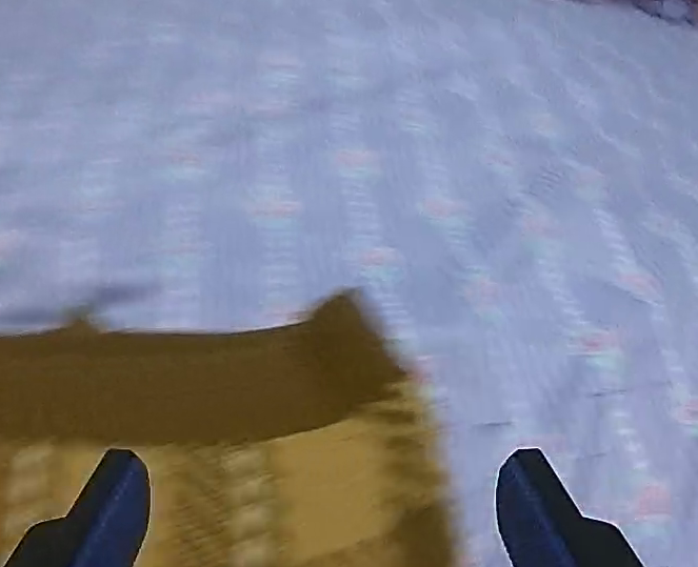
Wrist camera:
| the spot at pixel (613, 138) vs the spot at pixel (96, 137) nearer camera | the spot at pixel (96, 137) |
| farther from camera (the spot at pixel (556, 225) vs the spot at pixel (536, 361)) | the spot at pixel (556, 225) |
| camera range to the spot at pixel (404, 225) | 34.8 centimetres |
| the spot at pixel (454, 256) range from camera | 33.4 centimetres |
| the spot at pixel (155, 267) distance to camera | 29.9 centimetres |
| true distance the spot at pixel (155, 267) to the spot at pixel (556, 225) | 22.2 centimetres |
